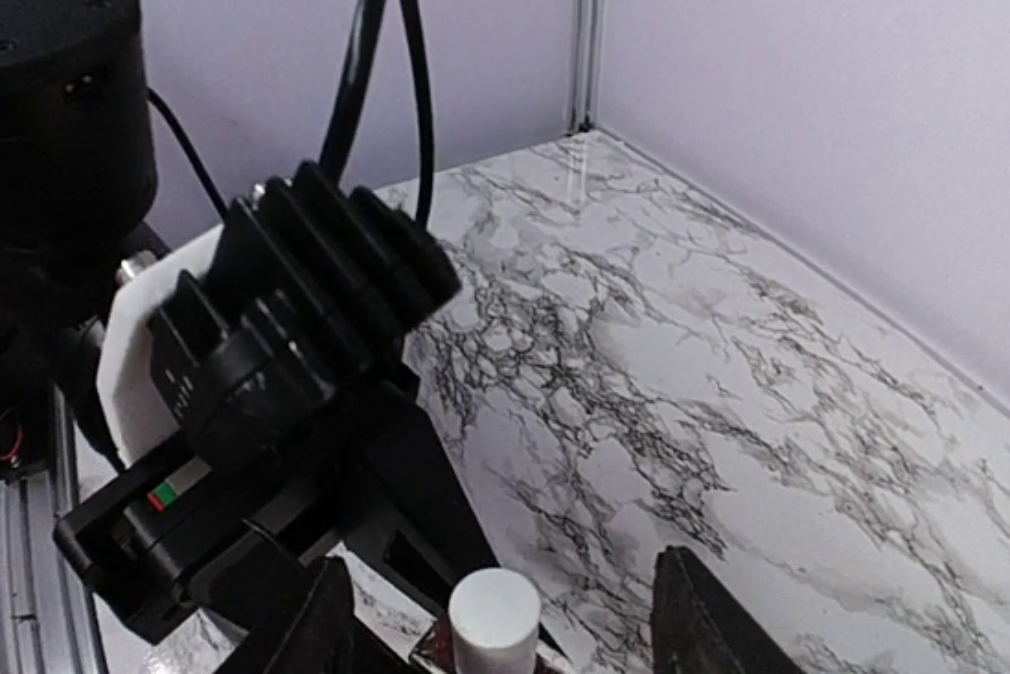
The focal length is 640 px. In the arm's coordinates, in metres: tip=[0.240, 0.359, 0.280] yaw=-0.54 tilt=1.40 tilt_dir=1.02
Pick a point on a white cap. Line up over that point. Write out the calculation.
White cap: pixel (493, 601)
Spot straight below the gripper: (502, 595)
Gap right in the picture ≈ -0.001 m
Gap up in the picture ≈ -0.001 m
Picture right, in the arm's axes = (cos(yaw), sin(yaw)) = (cos(-0.54), sin(-0.54)) = (0.858, -0.514)
Picture up, in the arm's axes = (-sin(yaw), cos(yaw)) = (0.514, 0.858)
Move = gap right × picture right + gap up × picture up = -0.001 × (0.858, -0.514) + (-0.001) × (0.514, 0.858) = (-0.001, 0.000) m
Goal = tip + move = (0.240, 0.359) + (-0.001, 0.000) = (0.239, 0.359) m
Length of the move = √((-0.001)² + 0.000²) = 0.001 m
Lined up already (within 0.02 m)? 0.001 < 0.02, so yes
